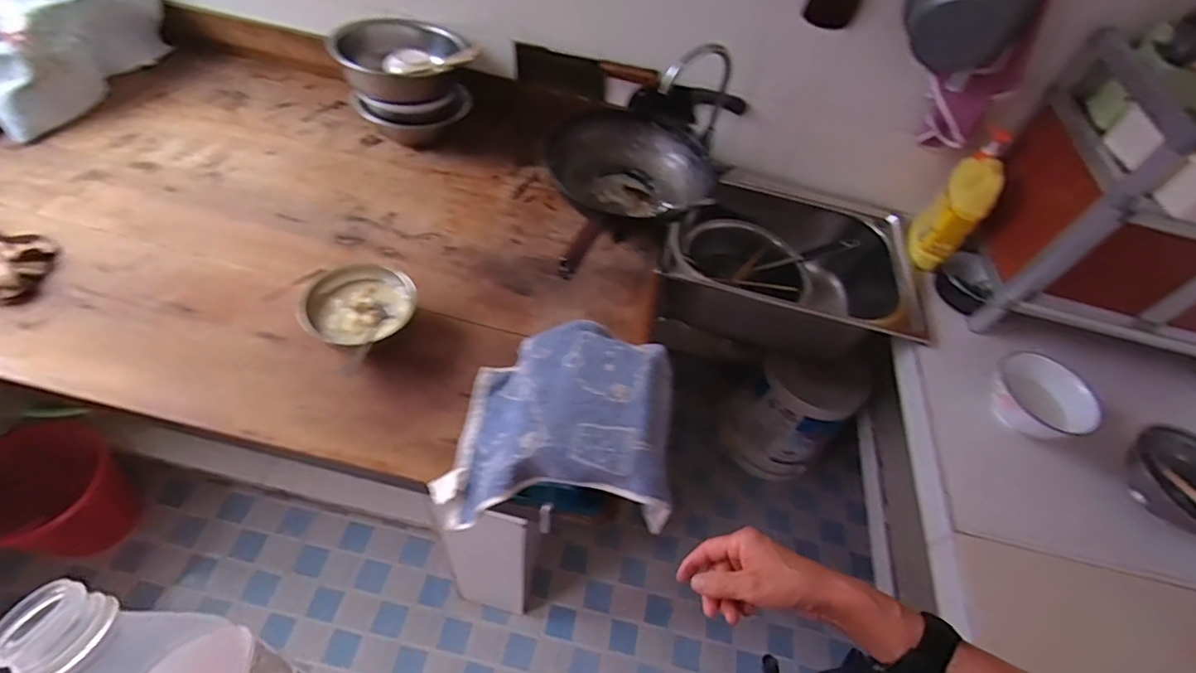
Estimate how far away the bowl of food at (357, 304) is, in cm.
81.7
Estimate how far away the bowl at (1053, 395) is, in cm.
91.3
